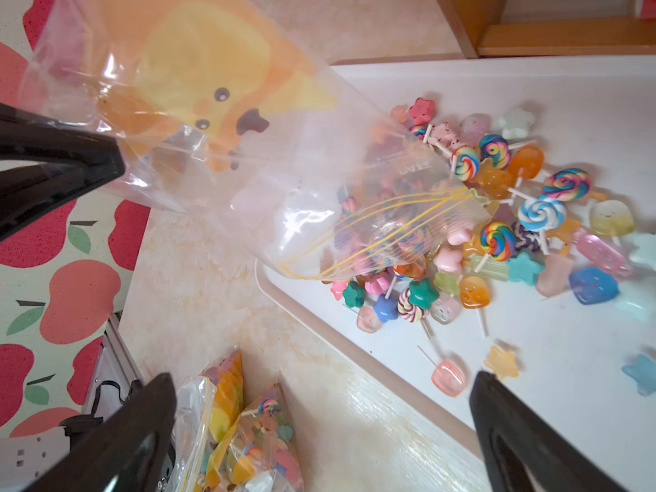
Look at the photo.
In the tool frame, the tray located at (639, 117) is offset from the fingertips by 20.2 centimetres to the right, 5.3 centimetres up and 14.0 centimetres forward.
Measured along the approach axis, the fingertips are short of the candies located at (498, 243) by 12.9 centimetres.
The side of the gripper that the candies located at (498, 243) is on is the right.
